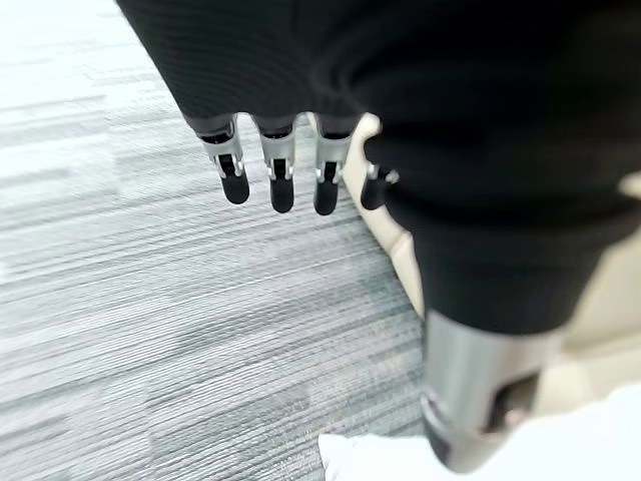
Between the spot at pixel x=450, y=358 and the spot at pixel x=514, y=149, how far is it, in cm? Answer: about 4.9 centimeters
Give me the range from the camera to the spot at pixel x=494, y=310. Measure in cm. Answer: about 6.3 centimeters
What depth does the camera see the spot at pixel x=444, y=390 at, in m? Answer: about 0.080 meters
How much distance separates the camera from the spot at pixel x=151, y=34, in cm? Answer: about 6.2 centimeters
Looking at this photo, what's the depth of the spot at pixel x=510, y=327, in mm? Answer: about 64 millimeters
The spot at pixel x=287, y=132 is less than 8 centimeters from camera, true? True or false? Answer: false
